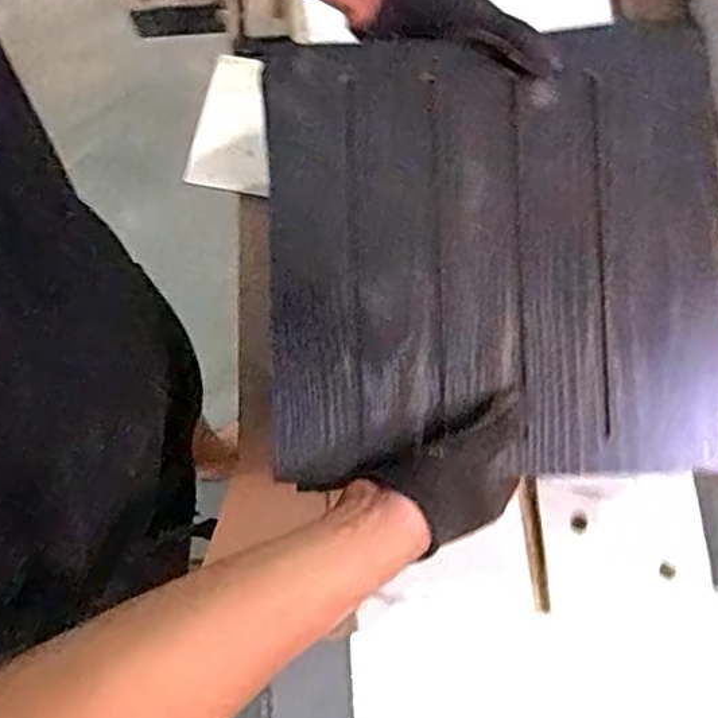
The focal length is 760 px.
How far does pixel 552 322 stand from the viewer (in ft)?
1.789

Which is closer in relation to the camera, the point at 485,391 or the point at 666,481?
the point at 485,391

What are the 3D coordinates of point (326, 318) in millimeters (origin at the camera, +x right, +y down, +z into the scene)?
(-23, -30, 545)

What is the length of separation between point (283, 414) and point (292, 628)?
0.160 m

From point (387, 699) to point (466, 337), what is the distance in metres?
0.297

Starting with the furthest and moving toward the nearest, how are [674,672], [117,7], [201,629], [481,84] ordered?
[117,7]
[674,672]
[481,84]
[201,629]

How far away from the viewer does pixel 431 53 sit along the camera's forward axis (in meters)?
0.537

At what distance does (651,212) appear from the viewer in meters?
0.542

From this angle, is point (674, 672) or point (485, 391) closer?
point (485, 391)

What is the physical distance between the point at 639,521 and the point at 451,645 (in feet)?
0.584

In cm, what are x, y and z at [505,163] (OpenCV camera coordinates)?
(10.7, -14.2, 54.1)

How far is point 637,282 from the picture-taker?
1.792 ft

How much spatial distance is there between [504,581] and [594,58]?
40.3 centimetres

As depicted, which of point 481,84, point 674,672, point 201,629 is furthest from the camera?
point 674,672

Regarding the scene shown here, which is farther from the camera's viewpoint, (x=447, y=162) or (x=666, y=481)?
(x=666, y=481)

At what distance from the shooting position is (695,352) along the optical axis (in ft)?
1.778

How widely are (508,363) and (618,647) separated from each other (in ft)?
0.817

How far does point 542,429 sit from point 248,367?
0.274m

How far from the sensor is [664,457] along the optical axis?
0.541 metres

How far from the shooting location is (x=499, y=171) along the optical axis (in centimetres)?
54.2

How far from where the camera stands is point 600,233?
1.796 feet

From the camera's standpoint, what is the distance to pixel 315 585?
17.20 inches

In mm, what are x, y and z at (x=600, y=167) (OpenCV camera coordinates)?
(175, -139, 541)
